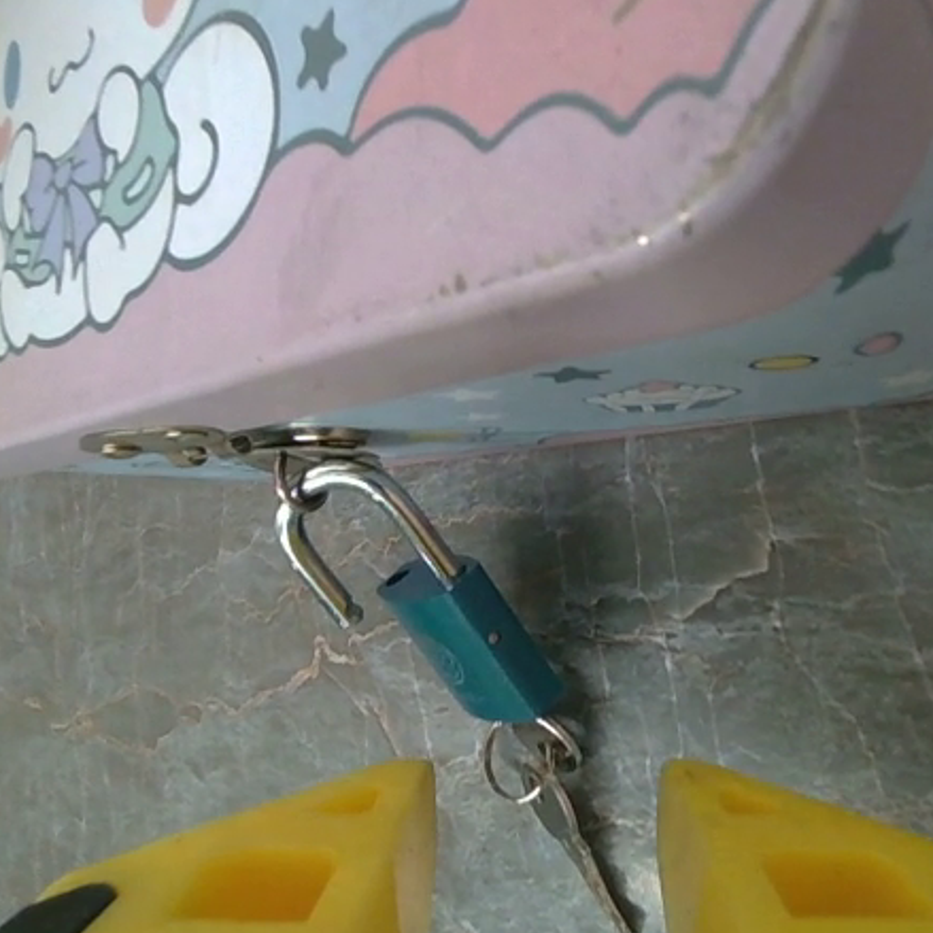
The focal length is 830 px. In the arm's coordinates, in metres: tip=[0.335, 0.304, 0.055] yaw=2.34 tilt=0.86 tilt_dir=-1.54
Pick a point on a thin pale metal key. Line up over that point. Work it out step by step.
Thin pale metal key: at (579, 846)
Where the gripper would land: (711, 744)
Error right in the picture: about -0.024 m
Error up in the picture: about -0.019 m
Picture right, in the arm's axes = (cos(yaw), sin(yaw)) = (cos(2.34), sin(2.34)) = (-0.696, 0.718)
Picture up, in the arm's axes = (-sin(yaw), cos(yaw)) = (-0.718, -0.696)
Move = error right * picture right + error up * picture up = -0.024 * (-0.696, 0.718) + (-0.019) * (-0.718, -0.696) = (0.030, -0.004) m
Target = tip + move = (0.335, 0.304) + (0.030, -0.004) = (0.365, 0.300) m
Length of the move = sqrt(0.030^2 + (-0.004)^2) = 0.030 m
Lined up before moving (within 0.02 m)? 0.030 >= 0.02, so no
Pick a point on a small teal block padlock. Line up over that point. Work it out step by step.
Small teal block padlock: at (475, 640)
Where the gripper would land: (711, 744)
Error right in the picture: about -0.022 m
Error up in the picture: about 0.016 m
Picture right, in the arm's axes = (cos(yaw), sin(yaw)) = (cos(2.34), sin(2.34)) = (-0.696, 0.718)
Picture up, in the arm's axes = (-sin(yaw), cos(yaw)) = (-0.718, -0.696)
Move = error right * picture right + error up * picture up = -0.022 * (-0.696, 0.718) + 0.016 * (-0.718, -0.696) = (0.004, -0.027) m
Target = tip + move = (0.335, 0.304) + (0.004, -0.027) = (0.339, 0.277) m
Length of the move = sqrt(0.004^2 + (-0.027)^2) = 0.027 m
Lined up before moving (within 0.02 m)? 0.027 >= 0.02, so no
